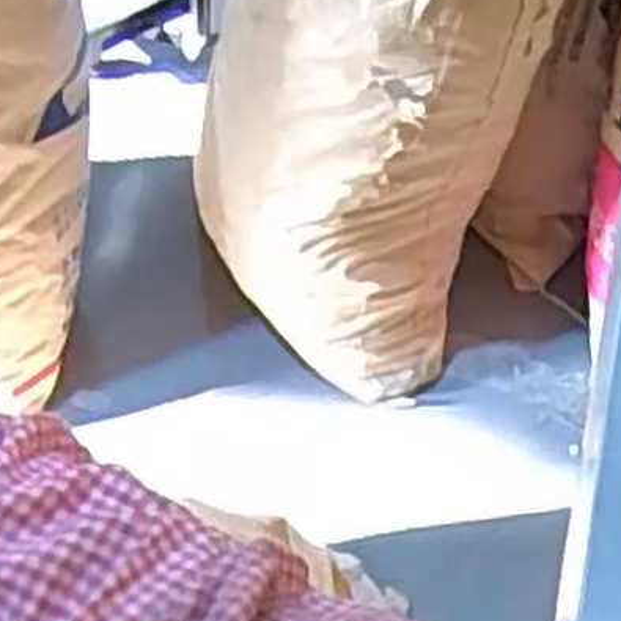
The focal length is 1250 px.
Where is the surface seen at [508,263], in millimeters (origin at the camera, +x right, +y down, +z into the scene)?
(244, -58, 1529)

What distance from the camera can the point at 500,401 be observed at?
1.447 meters

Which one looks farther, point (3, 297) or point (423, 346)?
point (423, 346)

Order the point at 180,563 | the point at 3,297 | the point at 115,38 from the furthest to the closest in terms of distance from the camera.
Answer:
the point at 115,38, the point at 3,297, the point at 180,563

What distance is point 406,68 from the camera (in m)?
1.119

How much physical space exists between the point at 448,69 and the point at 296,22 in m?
0.148

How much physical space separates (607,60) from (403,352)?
1.353ft

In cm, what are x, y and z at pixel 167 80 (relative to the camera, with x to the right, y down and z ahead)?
(-19.3, -31.0, 169.0)

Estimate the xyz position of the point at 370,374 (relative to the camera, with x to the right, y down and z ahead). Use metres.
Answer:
(0.067, 0.071, 1.405)

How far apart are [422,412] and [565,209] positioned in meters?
0.357

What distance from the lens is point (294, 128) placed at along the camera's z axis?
123.2cm

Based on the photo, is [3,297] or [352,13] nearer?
[352,13]

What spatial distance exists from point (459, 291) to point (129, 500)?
1194 mm

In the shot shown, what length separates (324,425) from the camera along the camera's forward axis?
1.402 m

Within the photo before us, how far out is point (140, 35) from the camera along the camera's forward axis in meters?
1.690

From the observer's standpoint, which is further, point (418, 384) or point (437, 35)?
point (418, 384)

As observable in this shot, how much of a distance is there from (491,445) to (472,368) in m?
0.109

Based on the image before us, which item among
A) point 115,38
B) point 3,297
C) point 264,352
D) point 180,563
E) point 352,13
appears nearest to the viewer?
point 180,563

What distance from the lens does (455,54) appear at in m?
1.134

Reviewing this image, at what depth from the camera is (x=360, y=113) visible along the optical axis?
117.8 cm

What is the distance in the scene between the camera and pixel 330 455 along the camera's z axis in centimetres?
140.8

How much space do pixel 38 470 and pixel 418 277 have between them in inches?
40.61

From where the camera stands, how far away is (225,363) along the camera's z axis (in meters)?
1.404
